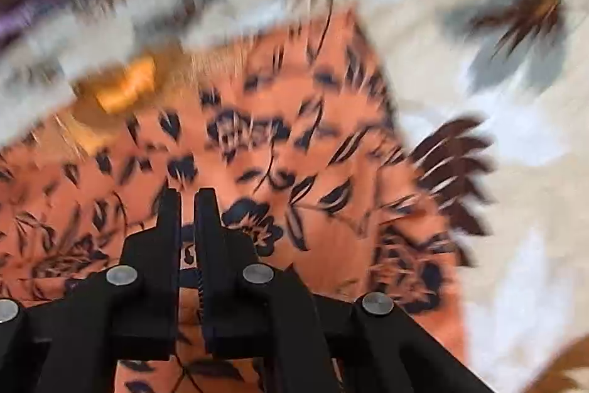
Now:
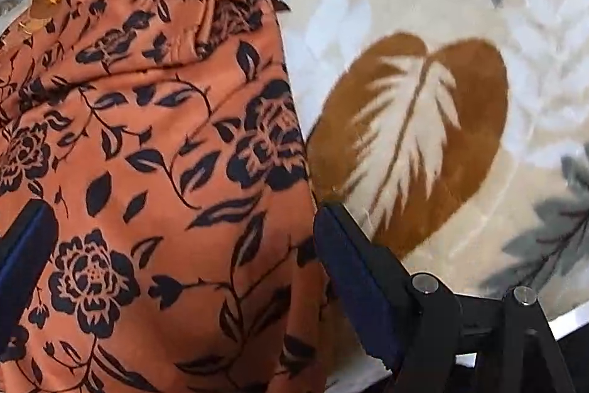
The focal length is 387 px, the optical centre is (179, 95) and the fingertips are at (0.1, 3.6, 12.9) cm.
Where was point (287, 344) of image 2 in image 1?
out of view
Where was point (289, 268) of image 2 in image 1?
out of view
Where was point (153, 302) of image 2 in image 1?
out of view
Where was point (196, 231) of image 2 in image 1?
out of view
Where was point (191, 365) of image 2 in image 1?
out of view
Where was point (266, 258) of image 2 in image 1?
out of view
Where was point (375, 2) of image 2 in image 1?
[577, 281]
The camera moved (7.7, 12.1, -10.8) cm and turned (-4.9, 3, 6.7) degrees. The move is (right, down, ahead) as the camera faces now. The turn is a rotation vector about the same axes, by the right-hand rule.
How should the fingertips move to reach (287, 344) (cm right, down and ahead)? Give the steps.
Same point in image 1: out of view, so can't triangulate
Depth by eye ~ 13.6 cm
Right of the camera ~ 4.6 cm
Down from the camera ~ 10.6 cm
Offset = (right, down, depth) - fingertips = (4.6, 10.6, 13.6) - (0.1, 3.6, 12.9) = (4.5, 7.0, 0.7) cm
Between the fingers? no
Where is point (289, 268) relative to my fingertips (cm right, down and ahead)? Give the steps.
Same point in image 1: out of view, so can't triangulate
Depth by eye ~ 15.8 cm
Right of the camera ~ 5.0 cm
Down from the camera ~ 7.8 cm
Offset = (right, down, depth) - fingertips = (5.0, 7.8, 15.8) - (0.1, 3.6, 12.9) = (4.9, 4.2, 2.9) cm
Between the fingers? no
